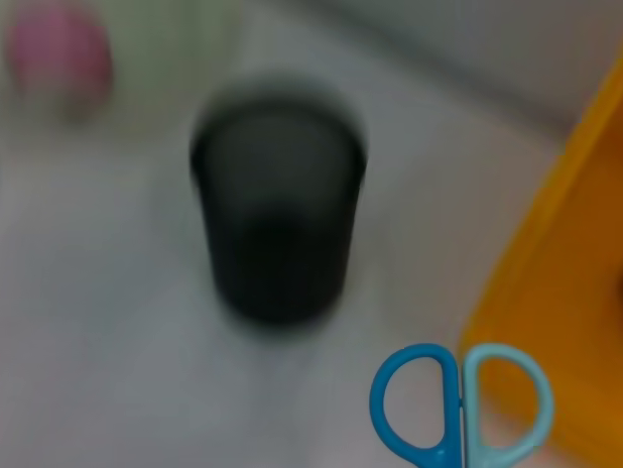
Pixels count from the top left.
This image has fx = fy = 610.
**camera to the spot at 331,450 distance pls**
0.318 m

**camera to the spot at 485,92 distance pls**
0.455 m

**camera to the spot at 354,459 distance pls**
0.316 m

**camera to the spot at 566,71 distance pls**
0.410 m

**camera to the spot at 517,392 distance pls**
0.290 m

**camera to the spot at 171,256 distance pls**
0.377 m

